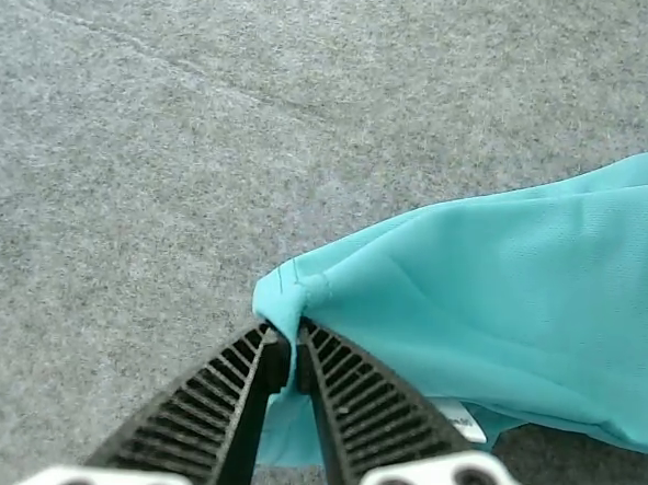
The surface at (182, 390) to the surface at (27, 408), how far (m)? 0.159m
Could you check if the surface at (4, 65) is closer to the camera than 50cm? yes
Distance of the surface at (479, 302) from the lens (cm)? 18.2cm
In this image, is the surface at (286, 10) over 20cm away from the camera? yes
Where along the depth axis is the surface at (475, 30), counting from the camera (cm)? 28.4cm
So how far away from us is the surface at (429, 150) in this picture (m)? 0.257m
